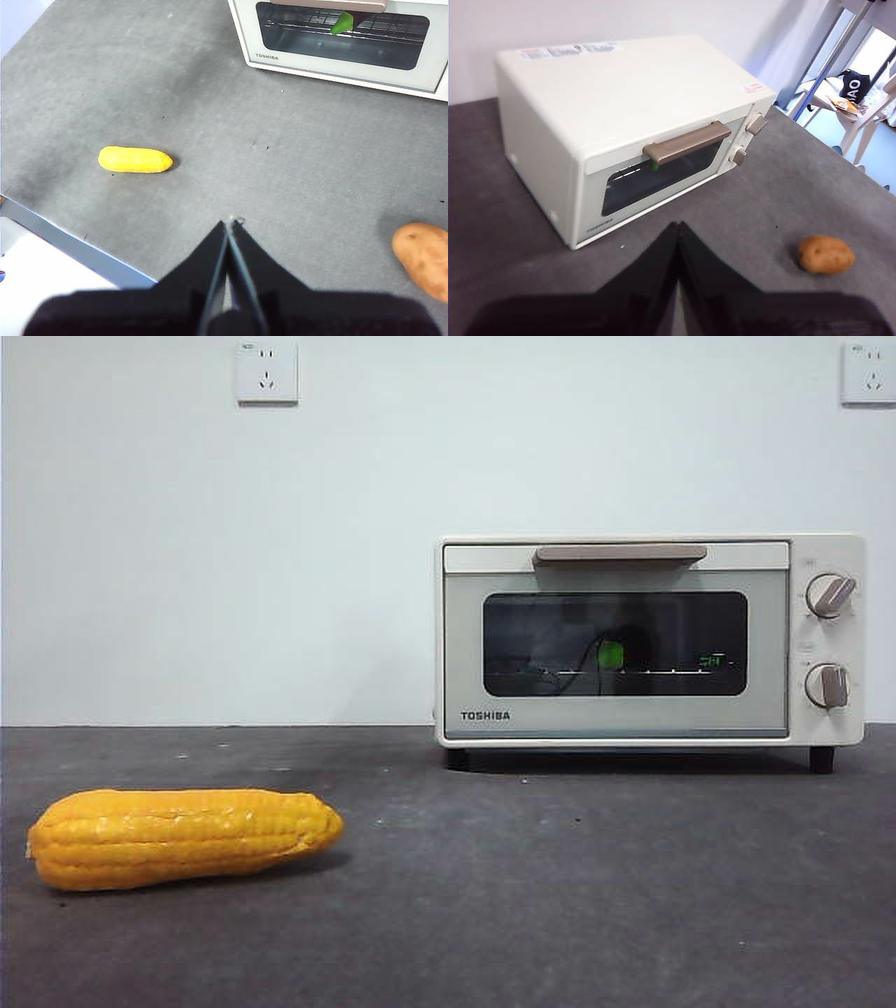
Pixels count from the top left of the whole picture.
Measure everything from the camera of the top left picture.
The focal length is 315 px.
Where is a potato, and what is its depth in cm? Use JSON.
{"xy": [423, 260], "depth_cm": 34.0}
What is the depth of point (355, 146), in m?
0.474
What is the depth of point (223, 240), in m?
0.109
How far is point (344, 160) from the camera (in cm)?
46.9
